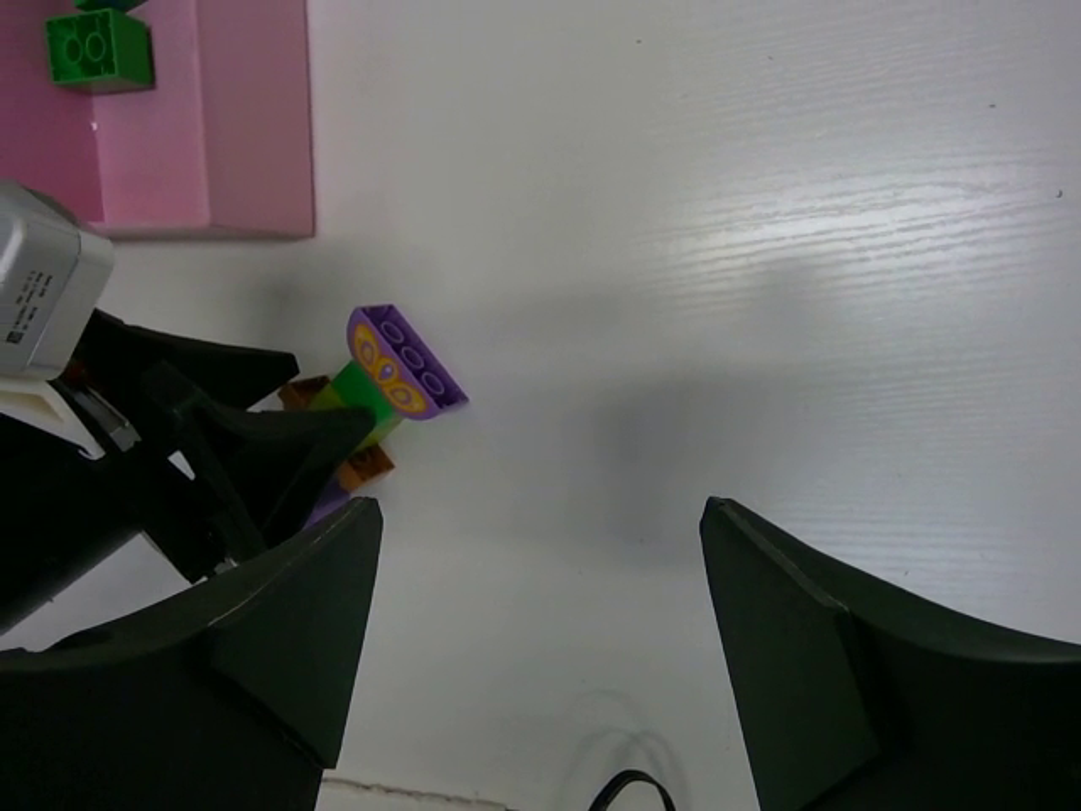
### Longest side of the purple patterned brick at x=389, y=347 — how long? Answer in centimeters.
6.2 cm.

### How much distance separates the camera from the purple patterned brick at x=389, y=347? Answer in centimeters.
30.7 cm.

